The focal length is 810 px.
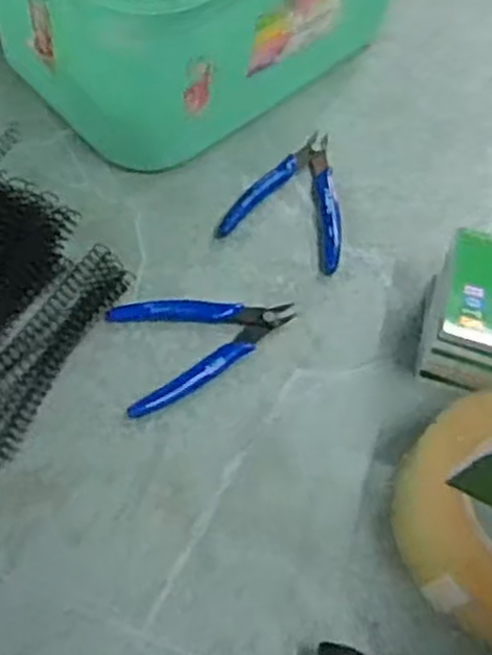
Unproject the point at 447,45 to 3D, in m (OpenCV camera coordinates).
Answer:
(0.173, -0.247, 0.713)

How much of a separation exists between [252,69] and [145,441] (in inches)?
10.67

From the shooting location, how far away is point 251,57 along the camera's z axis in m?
0.558

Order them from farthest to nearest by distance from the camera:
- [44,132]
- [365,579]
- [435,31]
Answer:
[435,31]
[44,132]
[365,579]

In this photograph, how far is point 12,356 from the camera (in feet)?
1.712

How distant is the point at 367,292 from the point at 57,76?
0.889ft

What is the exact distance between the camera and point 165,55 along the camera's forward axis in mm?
495

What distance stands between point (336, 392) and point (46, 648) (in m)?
0.232

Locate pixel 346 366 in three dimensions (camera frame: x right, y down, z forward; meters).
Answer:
(0.063, 0.023, 0.553)

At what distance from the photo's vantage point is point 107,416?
20.16 inches

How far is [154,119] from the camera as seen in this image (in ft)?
1.815

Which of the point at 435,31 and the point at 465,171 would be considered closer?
the point at 465,171

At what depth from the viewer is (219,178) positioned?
618mm

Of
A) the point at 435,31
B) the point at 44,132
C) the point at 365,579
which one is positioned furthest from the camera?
the point at 435,31

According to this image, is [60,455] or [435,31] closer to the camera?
[60,455]

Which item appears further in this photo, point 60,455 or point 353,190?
point 353,190

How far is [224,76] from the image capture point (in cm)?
55.5

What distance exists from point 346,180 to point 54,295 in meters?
0.239

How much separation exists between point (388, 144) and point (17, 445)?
366 millimetres

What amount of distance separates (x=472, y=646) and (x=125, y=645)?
0.624ft

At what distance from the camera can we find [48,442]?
50.2 centimetres

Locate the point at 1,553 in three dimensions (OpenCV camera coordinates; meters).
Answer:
(-0.143, 0.130, 0.475)

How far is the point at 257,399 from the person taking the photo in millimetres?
538
